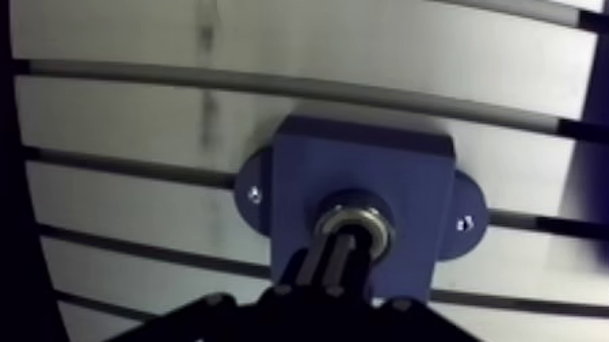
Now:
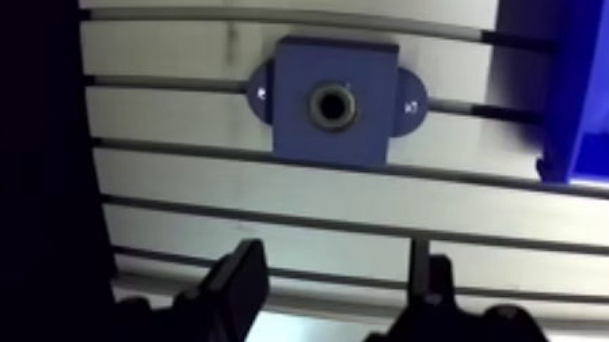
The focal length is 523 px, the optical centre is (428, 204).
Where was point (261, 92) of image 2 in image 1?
[253, 193]
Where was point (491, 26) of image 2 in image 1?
[576, 114]
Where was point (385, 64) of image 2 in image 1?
[433, 169]
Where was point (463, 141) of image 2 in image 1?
[524, 262]
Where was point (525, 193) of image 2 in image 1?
[592, 321]
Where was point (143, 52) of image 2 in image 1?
[95, 123]
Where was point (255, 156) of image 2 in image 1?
[247, 270]
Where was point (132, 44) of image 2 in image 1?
[81, 111]
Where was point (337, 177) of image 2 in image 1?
hidden
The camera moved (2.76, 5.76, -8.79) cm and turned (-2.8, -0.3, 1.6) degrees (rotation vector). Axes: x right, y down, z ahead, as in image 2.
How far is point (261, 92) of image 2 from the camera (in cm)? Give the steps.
Match in image 1: (253, 193)
Lens distortion: too large to triangulate
Estimated depth ≈ 32.0 cm
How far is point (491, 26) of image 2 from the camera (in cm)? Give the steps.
Match in image 1: (576, 114)
Lens distortion: too large to triangulate
Estimated depth ≈ 31.2 cm
